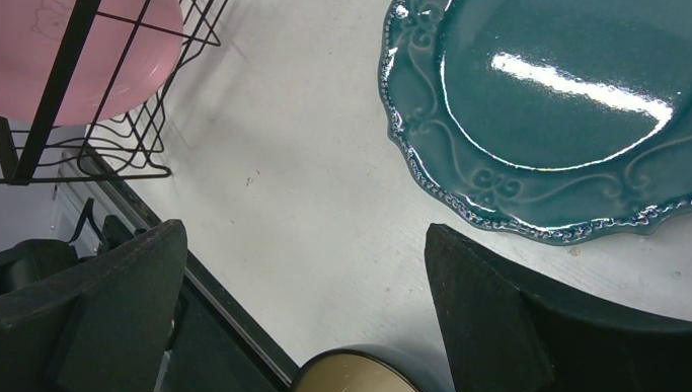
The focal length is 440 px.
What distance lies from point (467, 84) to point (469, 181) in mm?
61

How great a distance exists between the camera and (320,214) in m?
0.352

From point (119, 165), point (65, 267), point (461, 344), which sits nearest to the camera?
point (461, 344)

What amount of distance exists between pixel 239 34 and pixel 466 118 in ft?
0.812

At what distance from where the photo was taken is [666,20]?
0.700 ft

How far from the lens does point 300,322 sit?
0.367 meters

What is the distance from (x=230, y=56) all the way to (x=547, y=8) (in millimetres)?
286

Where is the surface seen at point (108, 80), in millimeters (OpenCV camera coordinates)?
(-199, -97, 350)

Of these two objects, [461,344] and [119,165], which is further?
[119,165]

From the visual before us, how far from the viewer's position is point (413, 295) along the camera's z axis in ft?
1.001

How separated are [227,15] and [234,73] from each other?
0.201 ft

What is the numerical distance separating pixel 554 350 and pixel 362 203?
0.256 metres

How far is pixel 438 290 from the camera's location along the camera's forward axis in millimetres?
137

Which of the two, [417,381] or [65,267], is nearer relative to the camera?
[417,381]

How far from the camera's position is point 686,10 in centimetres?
20.9

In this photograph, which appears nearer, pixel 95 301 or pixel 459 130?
pixel 95 301

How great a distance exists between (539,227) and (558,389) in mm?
174

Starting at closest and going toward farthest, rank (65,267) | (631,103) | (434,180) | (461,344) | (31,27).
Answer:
(461,344) < (631,103) < (434,180) < (31,27) < (65,267)

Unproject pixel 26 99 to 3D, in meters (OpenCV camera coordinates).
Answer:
(-0.269, -0.081, 0.346)

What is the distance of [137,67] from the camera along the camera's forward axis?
1.185 ft

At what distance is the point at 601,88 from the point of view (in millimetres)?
231

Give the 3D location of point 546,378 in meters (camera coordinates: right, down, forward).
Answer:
(0.033, 0.030, 0.077)

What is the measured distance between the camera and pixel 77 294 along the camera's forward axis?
8.0 cm
